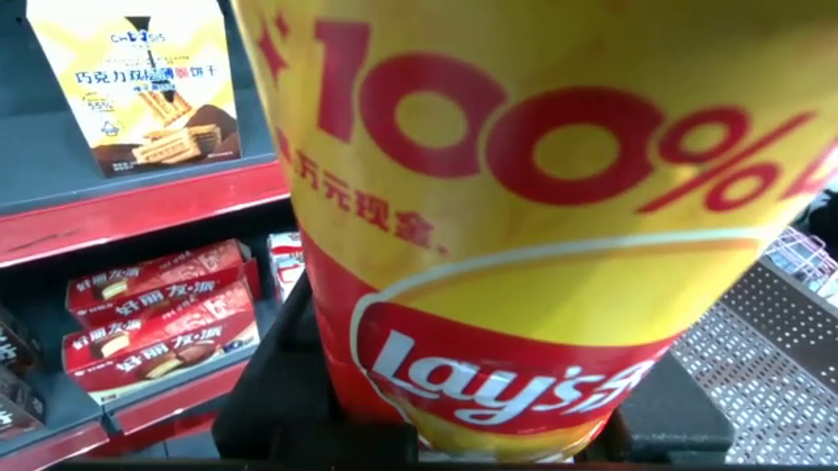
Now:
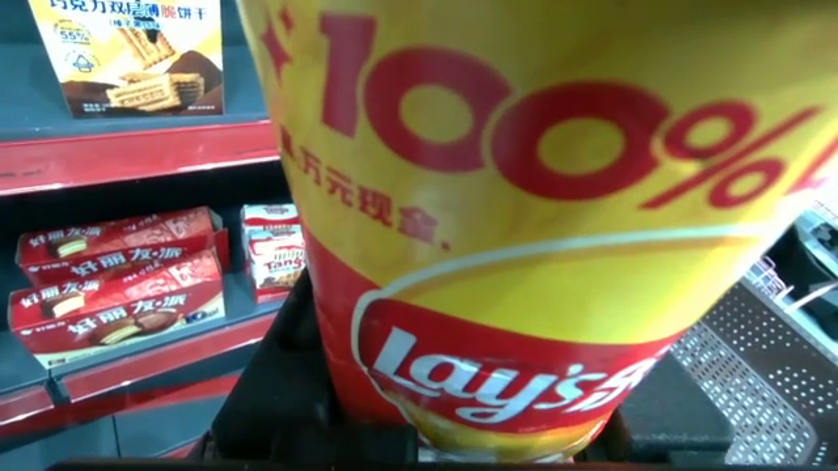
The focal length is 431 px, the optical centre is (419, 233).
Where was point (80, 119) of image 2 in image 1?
[112, 178]
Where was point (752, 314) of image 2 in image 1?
[795, 309]
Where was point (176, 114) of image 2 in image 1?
[197, 163]
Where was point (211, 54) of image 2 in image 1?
[224, 105]
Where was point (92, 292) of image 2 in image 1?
[135, 331]
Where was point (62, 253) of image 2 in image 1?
[106, 295]
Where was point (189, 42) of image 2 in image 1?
[203, 98]
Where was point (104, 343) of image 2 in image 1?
[149, 377]
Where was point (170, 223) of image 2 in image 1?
[202, 257]
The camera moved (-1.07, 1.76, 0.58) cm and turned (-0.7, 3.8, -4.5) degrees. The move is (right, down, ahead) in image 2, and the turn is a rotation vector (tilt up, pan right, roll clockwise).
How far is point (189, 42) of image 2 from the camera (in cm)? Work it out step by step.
Same point in image 1: (203, 98)
Lens distortion: small
Without the rotation = (203, 98) rotated by (0.7, -3.8, 4.5) degrees = (177, 69)
Parallax in y = 69 - 42 = 27 px
Pixels from centre = 69 - 233 = -164 px
Depth = (focal length * move down - pixels from centre * move ahead) / parallax = (431 * 1.76 - (-164) * 0.58) / 27 = (758.56 - (-95.12)) / 27 = 853.68 / 27 = 31.6 cm
